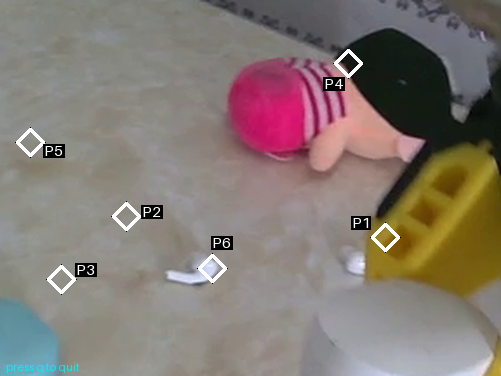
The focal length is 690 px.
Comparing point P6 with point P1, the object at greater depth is point P6.
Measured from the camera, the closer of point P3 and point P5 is point P3.
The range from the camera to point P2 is 477 mm.
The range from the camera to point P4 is 550 mm.
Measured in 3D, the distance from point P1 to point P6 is 238 mm.
